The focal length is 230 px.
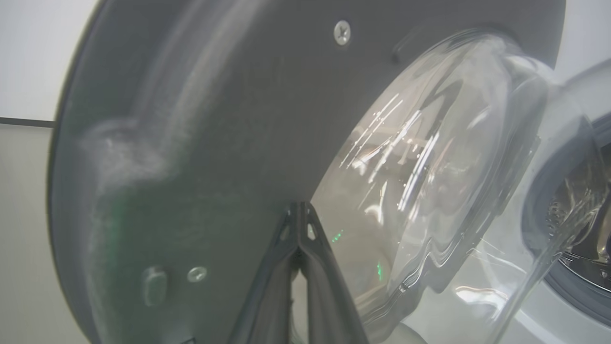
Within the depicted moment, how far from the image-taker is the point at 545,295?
13.61 inches
